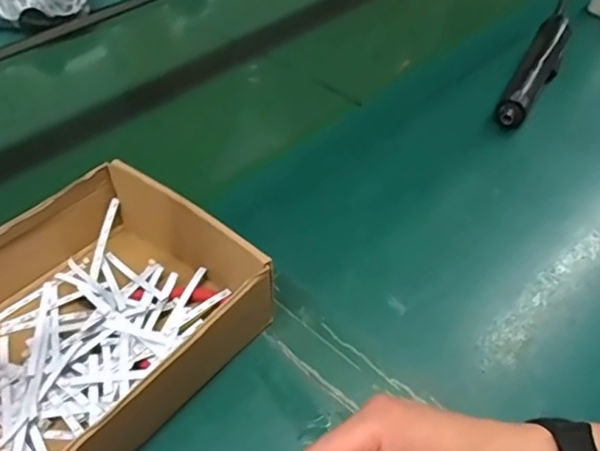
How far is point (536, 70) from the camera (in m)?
0.62
